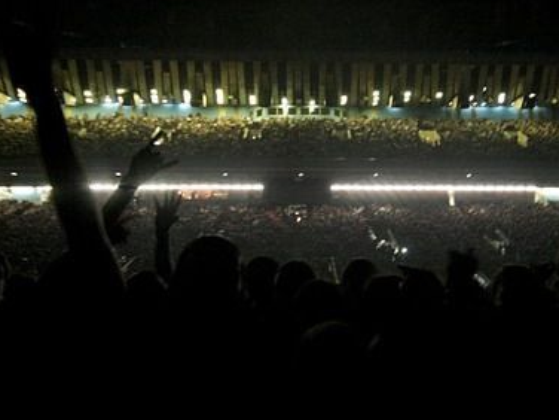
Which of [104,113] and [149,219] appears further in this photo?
[104,113]

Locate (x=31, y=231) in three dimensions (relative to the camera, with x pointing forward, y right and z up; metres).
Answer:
(16.27, -7.68, -0.67)

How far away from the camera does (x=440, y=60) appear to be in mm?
21201

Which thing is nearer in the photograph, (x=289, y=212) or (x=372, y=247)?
(x=372, y=247)

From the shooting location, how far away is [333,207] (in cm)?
1877

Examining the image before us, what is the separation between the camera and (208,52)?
69.5ft

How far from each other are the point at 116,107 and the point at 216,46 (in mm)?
5856

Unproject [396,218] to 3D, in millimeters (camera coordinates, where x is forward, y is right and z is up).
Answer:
(17350, 3863, -269)

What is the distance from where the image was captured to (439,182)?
20300 millimetres

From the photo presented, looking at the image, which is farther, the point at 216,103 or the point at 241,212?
the point at 216,103

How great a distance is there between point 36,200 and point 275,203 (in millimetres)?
9777

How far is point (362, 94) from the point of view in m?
23.2

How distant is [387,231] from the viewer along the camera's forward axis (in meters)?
15.8

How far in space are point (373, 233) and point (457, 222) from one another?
3.12 metres

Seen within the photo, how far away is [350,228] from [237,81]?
9722 mm

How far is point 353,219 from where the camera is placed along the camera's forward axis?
56.0 ft

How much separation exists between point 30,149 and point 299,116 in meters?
10.8

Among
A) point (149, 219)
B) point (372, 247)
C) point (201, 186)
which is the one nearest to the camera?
point (372, 247)

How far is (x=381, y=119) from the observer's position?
21.3m

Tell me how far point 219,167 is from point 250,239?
170 inches

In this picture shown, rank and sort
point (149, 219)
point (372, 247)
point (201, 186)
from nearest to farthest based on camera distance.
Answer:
point (372, 247) → point (149, 219) → point (201, 186)

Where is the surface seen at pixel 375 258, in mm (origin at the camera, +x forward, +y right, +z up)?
(14212, 2600, -1308)

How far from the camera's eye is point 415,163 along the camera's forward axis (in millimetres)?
18952
